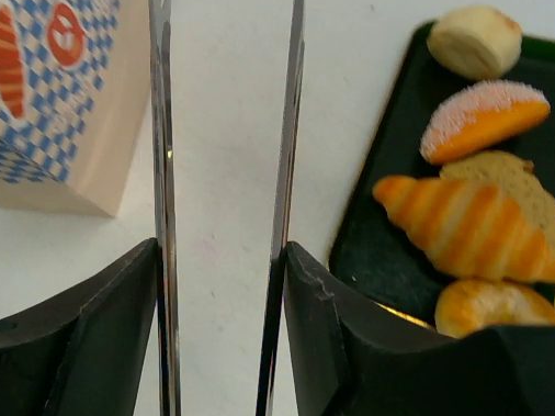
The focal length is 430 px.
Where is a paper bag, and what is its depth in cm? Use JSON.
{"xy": [20, 41], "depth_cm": 29.7}
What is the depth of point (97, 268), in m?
0.45
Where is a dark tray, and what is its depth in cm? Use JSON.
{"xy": [373, 258], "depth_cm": 39.5}
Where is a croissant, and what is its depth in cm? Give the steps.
Pixel: (473, 231)
Edges: (465, 276), (471, 181)
Span in the image = √((471 − 465)² + (276 − 181)²) = 95 px
Physical span ≈ 7.5 cm
Distance = focal length × physical span / span in the image = 430 × 7.5 / 95 = 33.9 cm
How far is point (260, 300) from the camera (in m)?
0.40
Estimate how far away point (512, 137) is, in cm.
40.9
